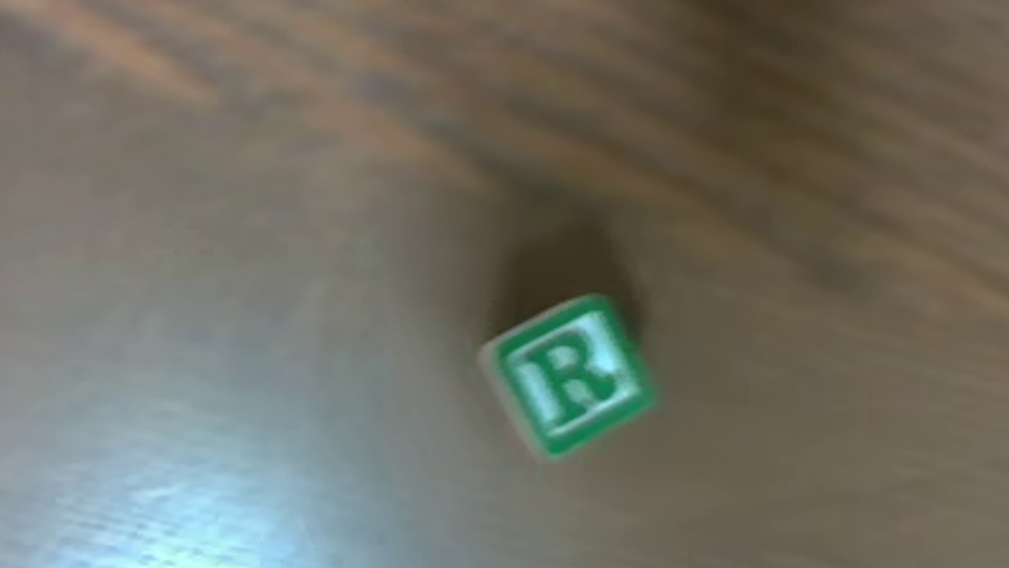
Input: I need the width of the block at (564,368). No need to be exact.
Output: 3 centimetres
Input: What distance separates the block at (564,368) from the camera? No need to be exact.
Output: 19 centimetres
